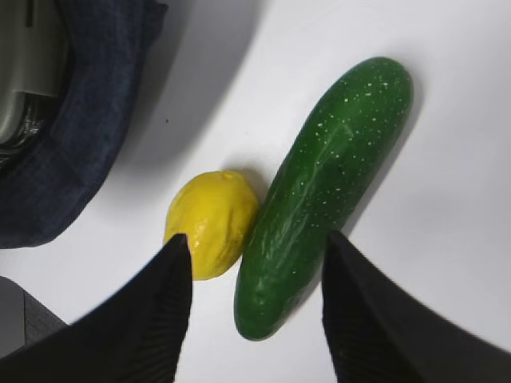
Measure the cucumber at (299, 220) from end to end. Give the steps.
Physical size ≈ 17.3 cm
Endpoints: (236, 325), (396, 62)
Size in pixels = sqrt((396 - 236)^2 + (325 - 62)^2) = 308 px
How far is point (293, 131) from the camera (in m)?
0.240
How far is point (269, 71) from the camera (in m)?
0.240
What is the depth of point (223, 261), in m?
0.228
